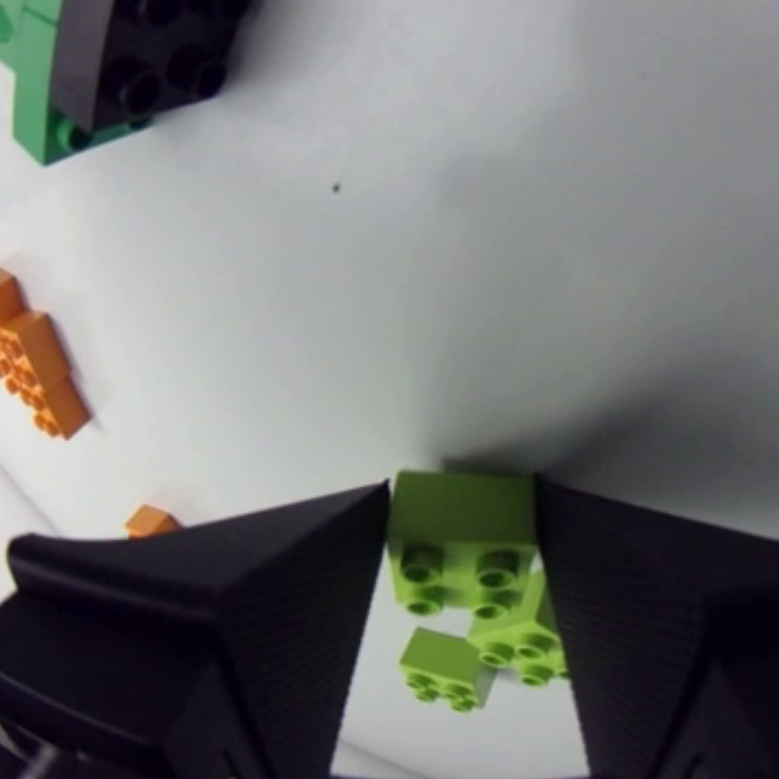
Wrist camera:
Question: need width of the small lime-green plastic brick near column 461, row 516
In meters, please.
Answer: Best guess: 0.028 m.

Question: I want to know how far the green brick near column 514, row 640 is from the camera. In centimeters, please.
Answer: Approximately 12.2 cm.

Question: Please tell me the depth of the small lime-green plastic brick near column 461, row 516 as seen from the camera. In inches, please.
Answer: Around 3.8 in.

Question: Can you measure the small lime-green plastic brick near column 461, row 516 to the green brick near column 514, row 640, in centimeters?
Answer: Close to 5.5 cm.

